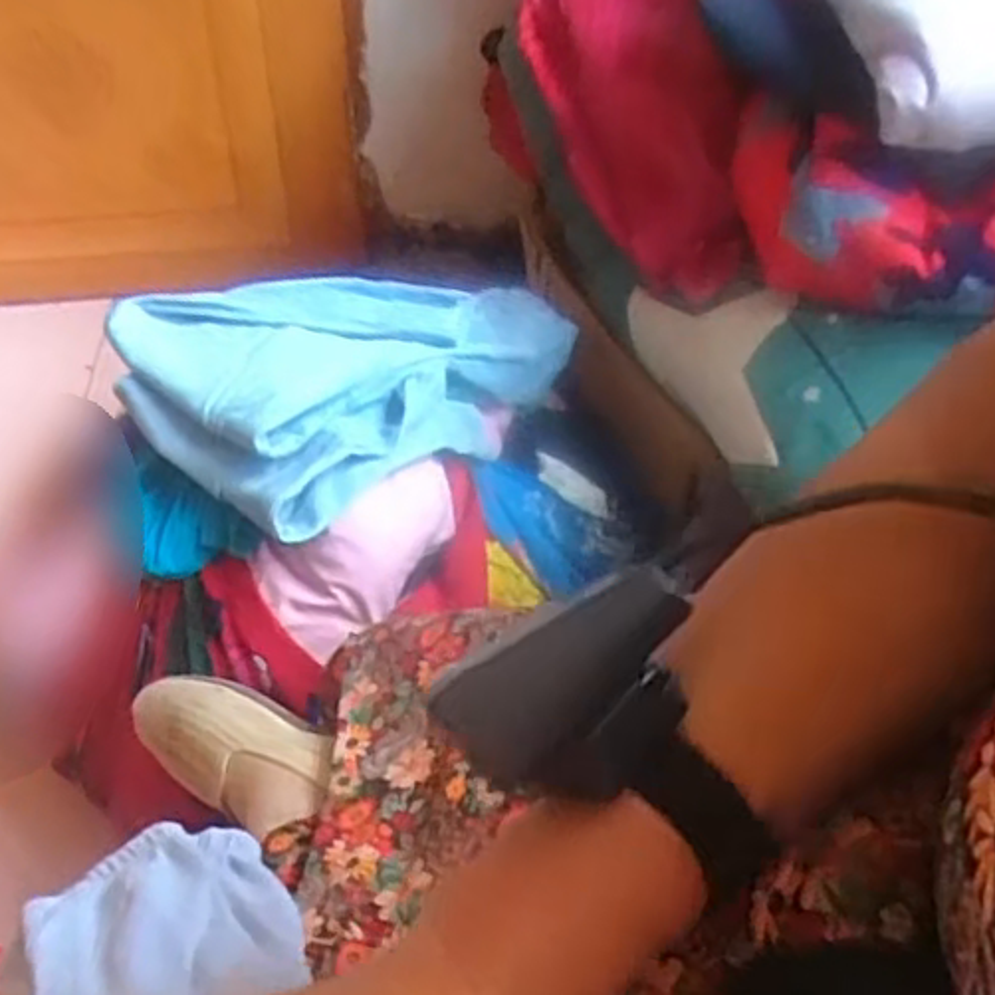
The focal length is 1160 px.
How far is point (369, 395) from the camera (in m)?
0.851
